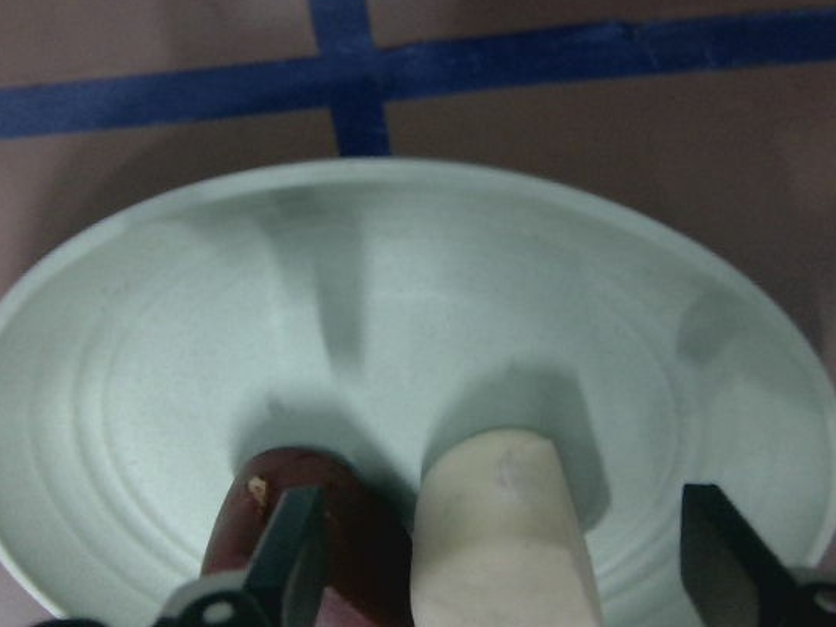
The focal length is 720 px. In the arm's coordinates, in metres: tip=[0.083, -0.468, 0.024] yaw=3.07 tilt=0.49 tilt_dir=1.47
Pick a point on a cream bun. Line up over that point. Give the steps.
Cream bun: at (495, 503)
Spot straight below the gripper: (498, 514)
Gap right in the image: about -0.001 m
Gap up in the image: about 0.006 m
Image right, in the arm's axes = (cos(yaw), sin(yaw)) = (cos(3.07), sin(3.07)) = (-0.997, 0.072)
Image up, in the arm's axes = (-sin(yaw), cos(yaw)) = (-0.072, -0.997)
Move = gap right * image right + gap up * image up = -0.001 * (-0.997, 0.072) + 0.006 * (-0.072, -0.997) = (0.001, -0.006) m
Goal = tip + move = (0.083, -0.468) + (0.001, -0.006) = (0.084, -0.474) m
Length of the move = sqrt(0.001^2 + (-0.006)^2) = 0.006 m
Already lined up (within 0.02 m)? 0.006 < 0.02, so yes
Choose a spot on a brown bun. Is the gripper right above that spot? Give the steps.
Brown bun: at (352, 533)
Spot straight below the gripper: (498, 514)
Gap right in the image: about -0.034 m
Gap up in the image: about -0.012 m
Image right, in the arm's axes = (cos(yaw), sin(yaw)) = (cos(3.07), sin(3.07)) = (-0.997, 0.072)
Image up, in the arm's axes = (-sin(yaw), cos(yaw)) = (-0.072, -0.997)
Move = gap right * image right + gap up * image up = -0.034 * (-0.997, 0.072) + (-0.012) * (-0.072, -0.997) = (0.035, 0.010) m
Goal = tip + move = (0.083, -0.468) + (0.035, 0.010) = (0.118, -0.458) m
Length of the move = sqrt(0.035^2 + 0.010^2) = 0.036 m
Lined up (within 0.02 m)? 0.036 >= 0.02, so no
